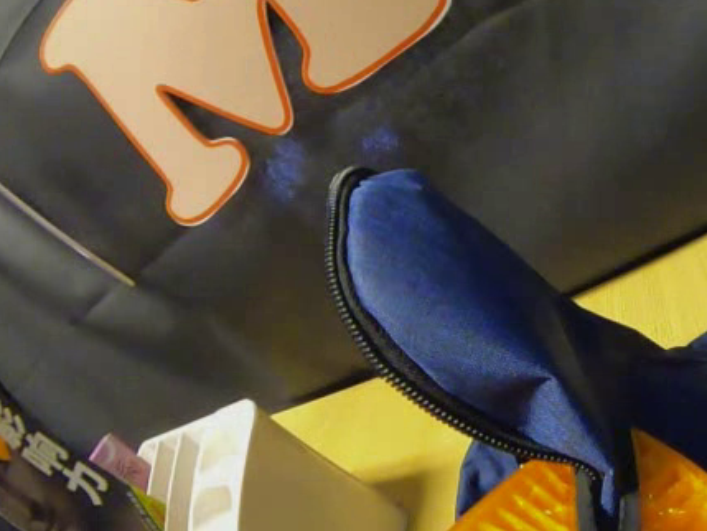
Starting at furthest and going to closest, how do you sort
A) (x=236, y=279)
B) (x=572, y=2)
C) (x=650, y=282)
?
(x=236, y=279) → (x=650, y=282) → (x=572, y=2)

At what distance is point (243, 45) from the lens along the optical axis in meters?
0.432

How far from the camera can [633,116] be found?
1.235 feet

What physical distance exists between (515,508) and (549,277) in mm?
440

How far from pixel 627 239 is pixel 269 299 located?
41.2cm

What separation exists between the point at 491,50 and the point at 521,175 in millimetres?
131

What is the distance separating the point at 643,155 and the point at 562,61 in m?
0.122

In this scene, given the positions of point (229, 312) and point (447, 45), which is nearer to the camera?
point (447, 45)

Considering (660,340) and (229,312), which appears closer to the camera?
(660,340)

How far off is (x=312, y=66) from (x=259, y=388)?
0.510 metres

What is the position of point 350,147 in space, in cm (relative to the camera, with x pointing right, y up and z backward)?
(-0.7, 11.8, -47.6)

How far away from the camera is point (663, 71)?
0.344m

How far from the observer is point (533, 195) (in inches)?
17.84

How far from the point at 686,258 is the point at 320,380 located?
50.2 centimetres

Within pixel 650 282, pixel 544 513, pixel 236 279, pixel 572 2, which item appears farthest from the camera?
pixel 236 279

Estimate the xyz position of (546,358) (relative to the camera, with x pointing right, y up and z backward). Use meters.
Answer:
(0.046, -0.027, -0.124)

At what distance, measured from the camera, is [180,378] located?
2.518 feet

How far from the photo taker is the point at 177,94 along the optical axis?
47.5cm

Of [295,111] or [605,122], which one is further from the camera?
[295,111]

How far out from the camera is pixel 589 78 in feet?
1.212

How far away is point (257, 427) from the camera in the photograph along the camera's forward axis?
15.97 inches

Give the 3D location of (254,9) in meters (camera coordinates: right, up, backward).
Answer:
(-0.110, 0.234, -0.409)

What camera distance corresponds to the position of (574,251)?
478mm
